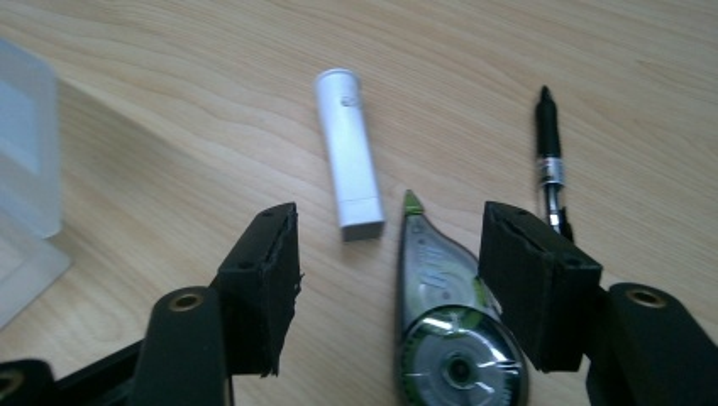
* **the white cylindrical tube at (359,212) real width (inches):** 0.7
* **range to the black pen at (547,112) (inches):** 8.1
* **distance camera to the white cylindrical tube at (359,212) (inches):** 6.2
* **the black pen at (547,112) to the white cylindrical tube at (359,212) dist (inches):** 5.1
